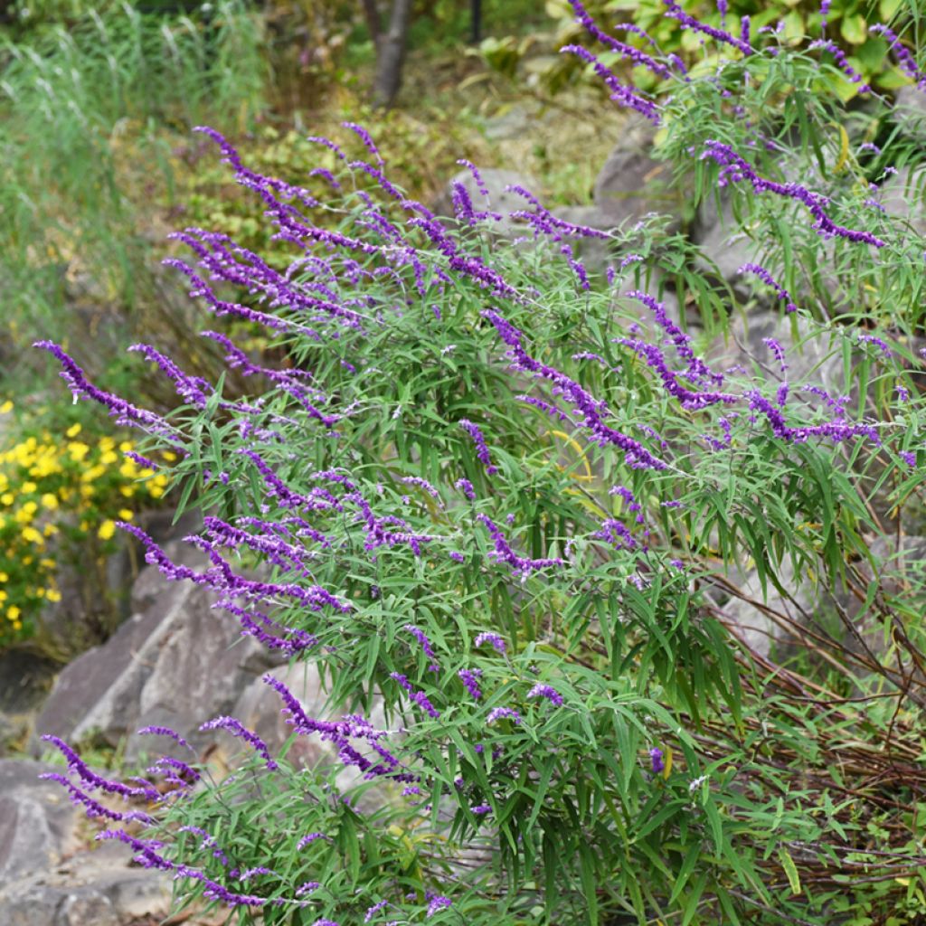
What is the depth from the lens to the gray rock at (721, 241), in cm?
530.1
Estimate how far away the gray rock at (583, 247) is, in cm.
585.2
